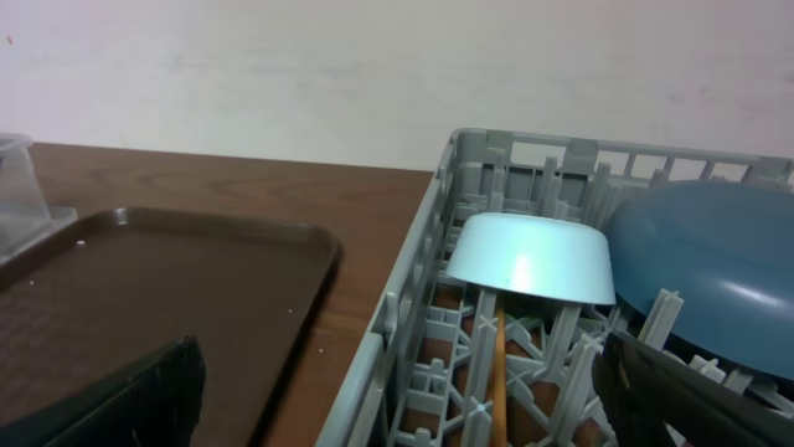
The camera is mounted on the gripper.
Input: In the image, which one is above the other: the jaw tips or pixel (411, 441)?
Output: The jaw tips
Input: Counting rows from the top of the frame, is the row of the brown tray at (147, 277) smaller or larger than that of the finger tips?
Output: Smaller
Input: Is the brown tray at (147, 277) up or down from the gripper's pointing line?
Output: Down
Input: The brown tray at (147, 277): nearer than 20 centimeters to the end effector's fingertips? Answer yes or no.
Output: No
